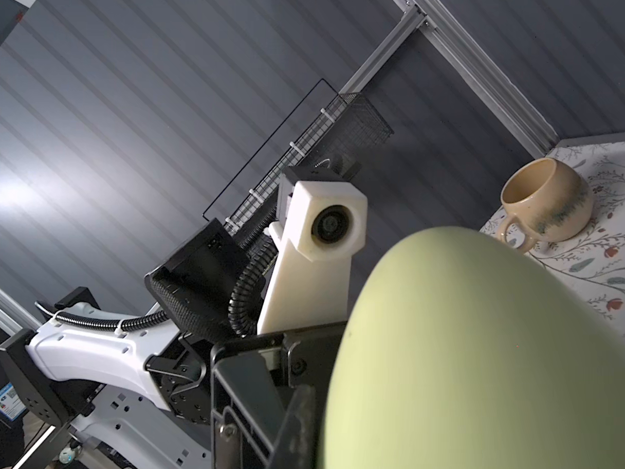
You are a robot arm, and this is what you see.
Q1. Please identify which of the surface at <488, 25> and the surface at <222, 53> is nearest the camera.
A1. surface at <488, 25>

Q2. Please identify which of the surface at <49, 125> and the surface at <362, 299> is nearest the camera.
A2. surface at <362, 299>

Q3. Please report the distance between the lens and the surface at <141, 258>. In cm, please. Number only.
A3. 76.9

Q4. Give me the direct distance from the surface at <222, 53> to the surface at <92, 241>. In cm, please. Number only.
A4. 46.0

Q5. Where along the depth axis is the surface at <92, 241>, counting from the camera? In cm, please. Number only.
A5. 76.4

